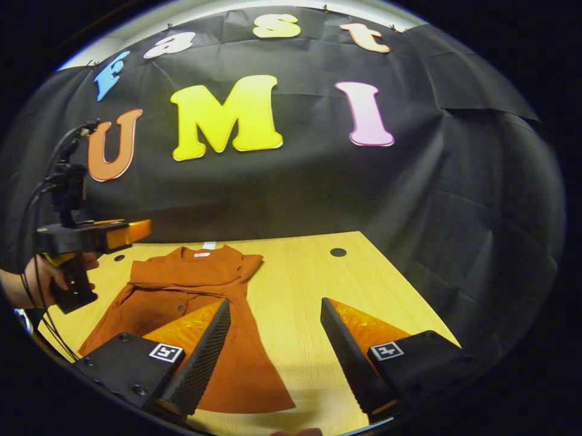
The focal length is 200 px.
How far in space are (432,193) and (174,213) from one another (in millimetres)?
1039

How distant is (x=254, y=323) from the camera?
1.095 ft

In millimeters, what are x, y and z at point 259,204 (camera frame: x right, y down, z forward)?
(-105, -52, 647)

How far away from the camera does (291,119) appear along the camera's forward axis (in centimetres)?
53.8

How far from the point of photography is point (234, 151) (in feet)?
1.816

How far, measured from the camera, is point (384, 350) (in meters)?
0.063

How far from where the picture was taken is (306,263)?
1.885 ft

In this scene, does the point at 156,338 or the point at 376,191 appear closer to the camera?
the point at 156,338

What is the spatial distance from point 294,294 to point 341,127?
22.89 inches

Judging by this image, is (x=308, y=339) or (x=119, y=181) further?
(x=119, y=181)

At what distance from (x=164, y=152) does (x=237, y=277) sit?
0.523 metres

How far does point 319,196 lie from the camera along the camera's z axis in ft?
2.178

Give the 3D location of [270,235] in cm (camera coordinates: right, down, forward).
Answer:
(-7.9, 7.4, 73.0)

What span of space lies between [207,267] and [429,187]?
90.3 cm

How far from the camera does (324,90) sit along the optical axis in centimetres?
51.6

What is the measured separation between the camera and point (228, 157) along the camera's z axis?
21.94 inches

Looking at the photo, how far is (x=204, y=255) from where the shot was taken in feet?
2.016

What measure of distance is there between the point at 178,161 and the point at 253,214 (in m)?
0.335

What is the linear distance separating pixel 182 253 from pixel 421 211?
97.6 centimetres

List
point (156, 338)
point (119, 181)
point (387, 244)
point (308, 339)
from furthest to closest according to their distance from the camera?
point (387, 244) > point (119, 181) > point (308, 339) > point (156, 338)

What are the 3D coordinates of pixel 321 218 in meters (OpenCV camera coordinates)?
(0.112, 0.001, 0.718)

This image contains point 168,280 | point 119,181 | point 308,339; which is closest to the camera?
point 308,339
